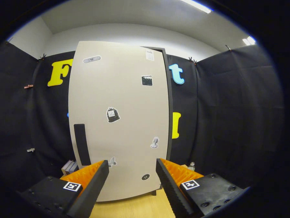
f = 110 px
**Question:** What distance is the spot at 196,74 from the camera at, in millimetres? No need to be exact. Use a full sentence.
**Answer:** The distance from the camera to the spot at 196,74 is 1158 mm.

**Question:** What distance is the spot at 58,128 from the camera at, in millimetres? No need to be exact. Use a full sentence.
**Answer:** The distance from the camera to the spot at 58,128 is 683 mm.

**Question:** What distance is the spot at 50,131 from the camera at, in millimetres? No need to be exact. Use a full sentence.
**Answer:** The distance from the camera to the spot at 50,131 is 631 mm.

**Question:** What distance is the spot at 194,60 from the camera at, in millimetres? No need to be exact. Use a full sentence.
**Answer:** The distance from the camera to the spot at 194,60 is 1169 mm.

**Question:** What distance is the spot at 191,143 from the camera at, in millimetres? No need to be exact. Use a full sentence.
**Answer:** The distance from the camera to the spot at 191,143 is 1130 mm.

**Question:** What distance is the spot at 199,68 from the camera at, in millimetres? No need to be exact. Use a full sentence.
**Answer:** The distance from the camera to the spot at 199,68 is 1121 mm.

**Question:** Can you tell how far the spot at 183,134 is from the camera, in millimetres? No need to be exact. Use a full sentence.
**Answer:** From where the picture was taken, the spot at 183,134 is about 1103 mm away.

